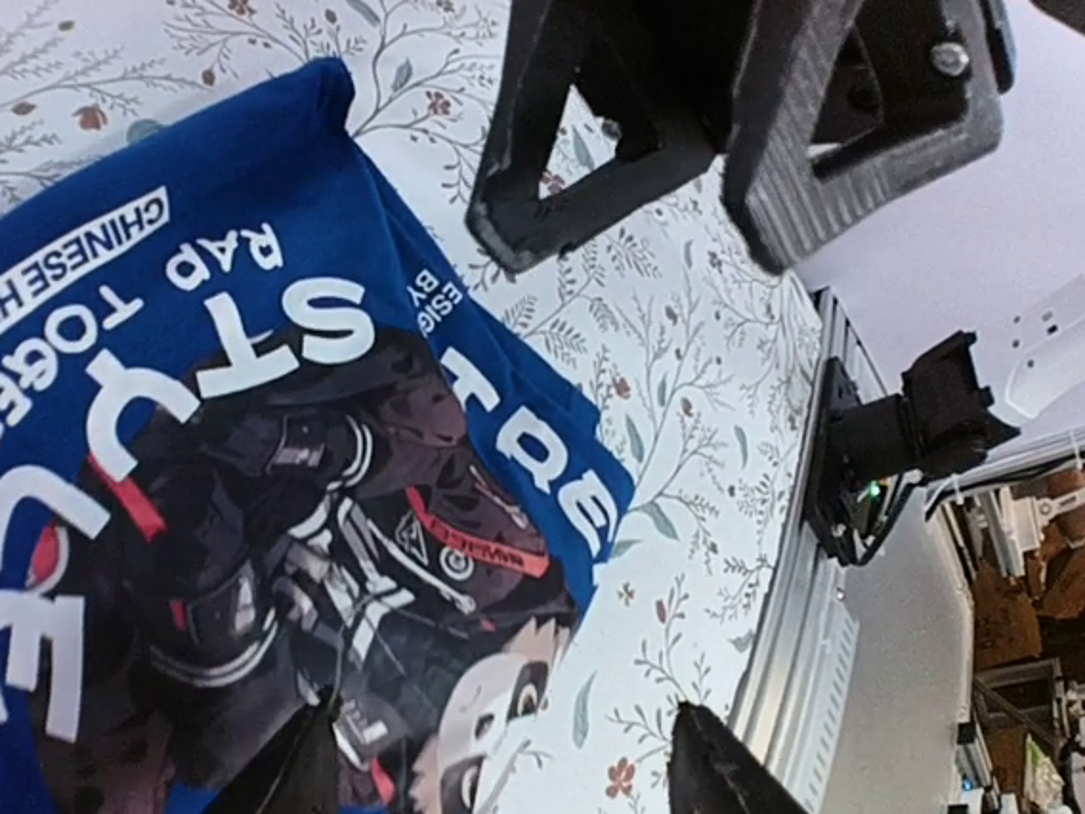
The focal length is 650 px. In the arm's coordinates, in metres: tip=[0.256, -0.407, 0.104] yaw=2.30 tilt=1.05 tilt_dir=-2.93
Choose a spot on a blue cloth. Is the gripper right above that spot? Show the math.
Blue cloth: pixel (188, 383)
Where the gripper would land: (338, 714)
Gap right in the image ≈ -0.040 m
Gap up in the image ≈ 0.078 m
Image right, in the arm's axes = (cos(yaw), sin(yaw)) = (cos(2.30), sin(2.30)) = (-0.666, 0.746)
Image up, in the arm's axes = (-sin(yaw), cos(yaw)) = (-0.746, -0.666)
Move = gap right · image right + gap up · image up = -0.040 · (-0.666, 0.746) + 0.078 · (-0.746, -0.666) = (-0.032, -0.082) m
Target = tip + move = (0.256, -0.407) + (-0.032, -0.082) = (0.224, -0.489) m
Length of the move = √((-0.032)² + (-0.082)²) = 0.088 m
Lined up (within 0.02 m)? 0.088 ≥ 0.02, so no
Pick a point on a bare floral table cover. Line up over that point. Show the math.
Bare floral table cover: pixel (39, 64)
Where the gripper would land: (338, 714)
Gap right in the image ≈ -0.124 m
Gap up in the image ≈ 0.184 m
Image right, in the arm's axes = (cos(yaw), sin(yaw)) = (cos(2.30), sin(2.30)) = (-0.666, 0.746)
Image up, in the arm's axes = (-sin(yaw), cos(yaw)) = (-0.746, -0.666)
Move = gap right · image right + gap up · image up = -0.124 · (-0.666, 0.746) + 0.184 · (-0.746, -0.666) = (-0.055, -0.215) m
Target = tip + move = (0.256, -0.407) + (-0.055, -0.215) = (0.201, -0.622) m
Length of the move = √((-0.055)² + (-0.215)²) = 0.222 m
Lined up before moving (within 0.02 m)? 0.222 ≥ 0.02, so no
